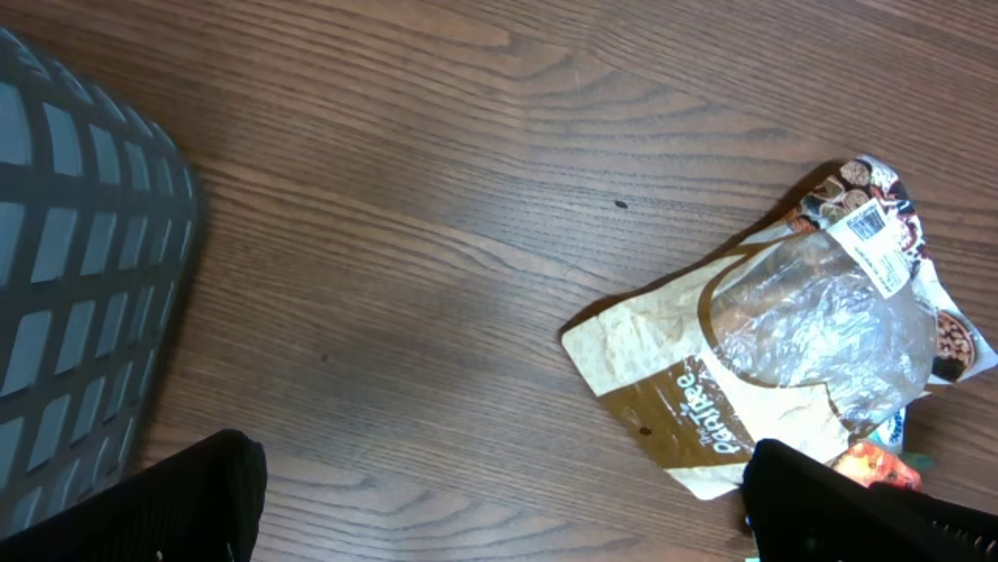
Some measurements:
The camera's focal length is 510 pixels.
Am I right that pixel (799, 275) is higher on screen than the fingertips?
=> Yes.
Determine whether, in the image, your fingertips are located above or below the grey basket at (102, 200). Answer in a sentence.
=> The fingertips appear below the grey basket at (102, 200) in the image.
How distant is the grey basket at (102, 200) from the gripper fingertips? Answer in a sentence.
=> It's 0.182 m.
